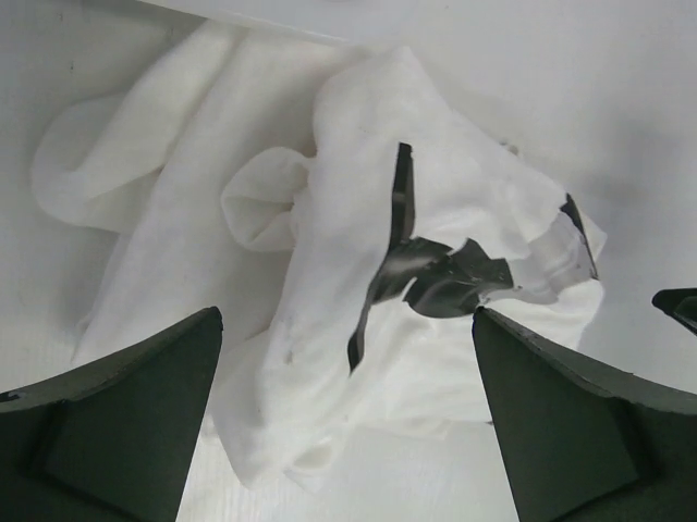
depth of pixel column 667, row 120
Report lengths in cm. 37.9 cm
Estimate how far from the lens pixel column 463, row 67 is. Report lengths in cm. 27.9 cm
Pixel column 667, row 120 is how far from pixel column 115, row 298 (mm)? 464 mm
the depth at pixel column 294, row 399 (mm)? 195 mm
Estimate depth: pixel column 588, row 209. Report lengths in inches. 14.0 in
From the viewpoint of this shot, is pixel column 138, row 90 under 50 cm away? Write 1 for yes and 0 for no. 1
